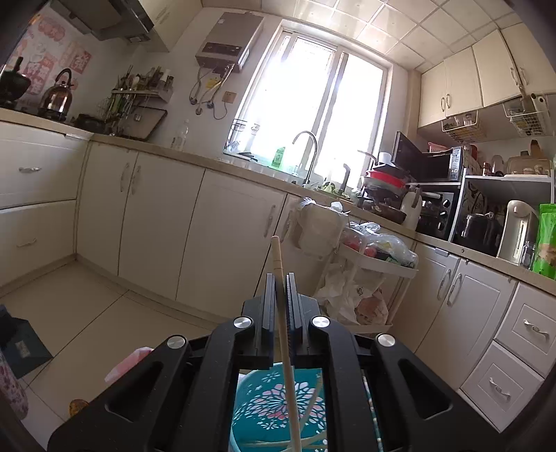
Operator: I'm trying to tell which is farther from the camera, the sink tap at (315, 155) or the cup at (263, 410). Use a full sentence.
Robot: Depth comparison of the sink tap at (315, 155) and the cup at (263, 410): the farther is the sink tap.
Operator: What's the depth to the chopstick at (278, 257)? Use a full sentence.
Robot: Relative to the camera, the chopstick at (278, 257) sits at a depth of 0.4 feet.
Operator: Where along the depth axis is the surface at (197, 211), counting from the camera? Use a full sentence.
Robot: In camera coordinates, the surface at (197, 211) has a depth of 3.0 feet.
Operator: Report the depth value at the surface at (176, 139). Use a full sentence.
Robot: From the lens, the surface at (176, 139) is about 4.1 feet away.
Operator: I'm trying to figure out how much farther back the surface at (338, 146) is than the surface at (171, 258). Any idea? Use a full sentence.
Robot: Along the optical axis, the surface at (338, 146) is offset behind the surface at (171, 258) by 2.0 feet.
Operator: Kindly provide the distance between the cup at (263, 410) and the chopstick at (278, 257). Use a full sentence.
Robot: The direct distance between the cup at (263, 410) and the chopstick at (278, 257) works out to 0.5 feet.
